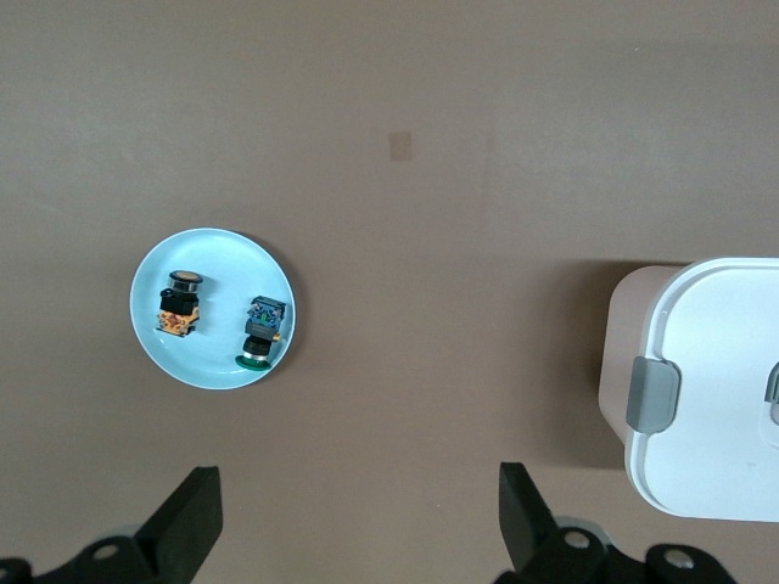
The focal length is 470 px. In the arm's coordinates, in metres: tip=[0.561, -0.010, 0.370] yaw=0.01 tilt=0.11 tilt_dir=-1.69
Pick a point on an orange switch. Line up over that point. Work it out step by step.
Orange switch: at (179, 305)
Spot straight below the gripper: (389, 285)
Gap right in the image ≈ -0.229 m
Gap up in the image ≈ -0.014 m
Image right, in the arm's axes = (cos(yaw), sin(yaw)) = (cos(0.01), sin(0.01)) = (1.000, 0.010)
Image up, in the arm's axes = (-sin(yaw), cos(yaw)) = (-0.010, 1.000)
Move = gap right × image right + gap up × image up = -0.229 × (1.000, 0.010) + (-0.014) × (-0.010, 1.000) = (-0.229, -0.016) m
New position = tip + move = (0.561, -0.010) + (-0.229, -0.016) = (0.332, -0.026) m
Distance to move = √((-0.229)² + (-0.016)²) = 0.230 m
Already lined up (within 0.02 m)? 0.230 ≥ 0.02, so no
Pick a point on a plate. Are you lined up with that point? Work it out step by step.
Plate: at (219, 258)
Spot straight below the gripper: (389, 285)
Gap right in the image ≈ -0.191 m
Gap up in the image ≈ 0.034 m
Image right, in the arm's axes = (cos(yaw), sin(yaw)) = (cos(0.01), sin(0.01)) = (1.000, 0.010)
Image up, in the arm's axes = (-sin(yaw), cos(yaw)) = (-0.010, 1.000)
Move = gap right × image right + gap up × image up = -0.191 × (1.000, 0.010) + 0.034 × (-0.010, 1.000) = (-0.191, 0.032) m
New position = tip + move = (0.561, -0.010) + (-0.191, 0.032) = (0.370, 0.022) m
Distance to move = √((-0.191)² + 0.032²) = 0.194 m
Lined up (within 0.02 m)? 0.194 ≥ 0.02, so no
